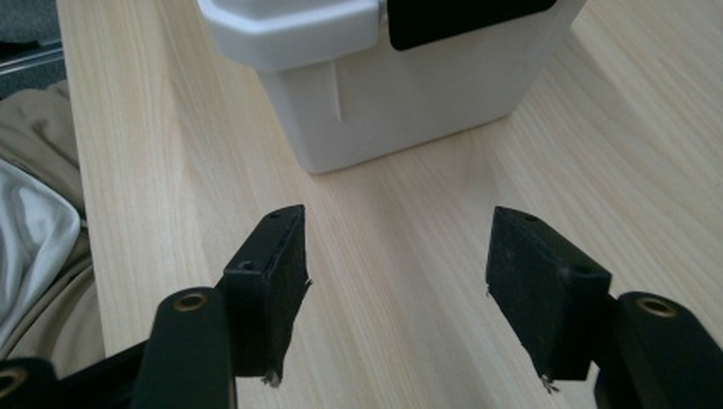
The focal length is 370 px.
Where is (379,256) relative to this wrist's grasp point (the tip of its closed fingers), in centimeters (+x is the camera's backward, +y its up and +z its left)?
(-11.3, -2.3, -0.3)

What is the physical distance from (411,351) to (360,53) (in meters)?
0.156

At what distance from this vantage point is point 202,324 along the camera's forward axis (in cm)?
6.1

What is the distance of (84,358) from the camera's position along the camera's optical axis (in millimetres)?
271

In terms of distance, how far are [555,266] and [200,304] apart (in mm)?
68

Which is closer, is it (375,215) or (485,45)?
(485,45)

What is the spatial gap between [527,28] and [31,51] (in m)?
1.440

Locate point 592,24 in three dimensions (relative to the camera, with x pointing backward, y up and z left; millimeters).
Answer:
(-290, 143, -184)

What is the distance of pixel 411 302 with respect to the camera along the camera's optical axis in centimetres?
21.5

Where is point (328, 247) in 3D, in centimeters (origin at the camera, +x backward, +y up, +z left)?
(-22.8, -2.6, 2.0)

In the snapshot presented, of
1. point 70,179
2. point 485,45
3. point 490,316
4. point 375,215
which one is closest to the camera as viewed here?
point 485,45

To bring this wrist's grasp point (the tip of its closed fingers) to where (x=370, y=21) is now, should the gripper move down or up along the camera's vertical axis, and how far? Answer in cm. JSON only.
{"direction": "up", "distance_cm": 7.0}

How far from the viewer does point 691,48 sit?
0.280 meters

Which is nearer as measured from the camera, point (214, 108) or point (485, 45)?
point (485, 45)

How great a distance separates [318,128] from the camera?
7.30 inches

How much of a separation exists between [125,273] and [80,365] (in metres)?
0.106

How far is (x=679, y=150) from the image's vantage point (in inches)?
9.78

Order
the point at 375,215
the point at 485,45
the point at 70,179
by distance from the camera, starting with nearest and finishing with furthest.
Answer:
the point at 485,45 → the point at 375,215 → the point at 70,179

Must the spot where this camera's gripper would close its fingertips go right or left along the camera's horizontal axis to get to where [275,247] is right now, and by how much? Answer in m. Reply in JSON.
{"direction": "left", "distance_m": 0.027}

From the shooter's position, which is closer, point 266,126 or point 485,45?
point 485,45

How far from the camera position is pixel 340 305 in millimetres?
215

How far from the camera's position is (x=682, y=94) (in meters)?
0.265

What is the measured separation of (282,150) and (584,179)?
0.662 feet

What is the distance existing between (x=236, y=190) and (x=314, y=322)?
0.328ft

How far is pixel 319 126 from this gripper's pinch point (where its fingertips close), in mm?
91

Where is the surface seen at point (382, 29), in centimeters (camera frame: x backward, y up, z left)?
(-13.5, 6.5, -0.8)

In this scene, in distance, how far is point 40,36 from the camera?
111.1cm
